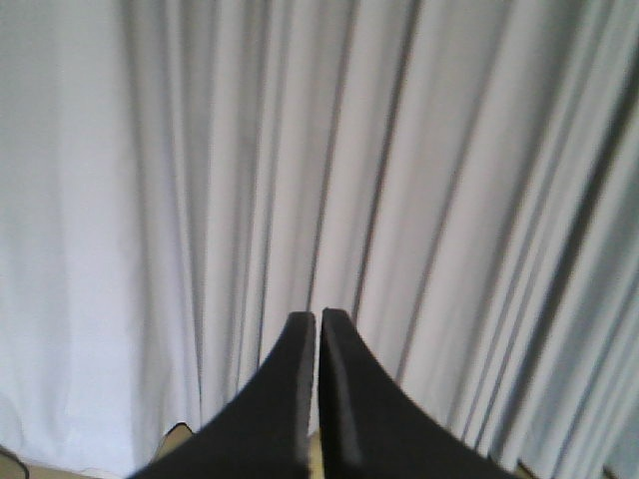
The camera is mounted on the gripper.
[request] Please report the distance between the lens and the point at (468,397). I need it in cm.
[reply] Its depth is about 122.1 centimetres.
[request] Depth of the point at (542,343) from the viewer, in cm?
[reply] That's 115.2 centimetres.
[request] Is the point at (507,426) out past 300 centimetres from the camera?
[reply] No
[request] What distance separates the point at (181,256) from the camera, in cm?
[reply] The camera is 105.6 centimetres from the point at (181,256).
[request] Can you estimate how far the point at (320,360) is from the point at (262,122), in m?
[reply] Roughly 0.878 metres in a straight line.
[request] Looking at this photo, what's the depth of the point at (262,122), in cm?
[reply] I'd say 93.2 centimetres.
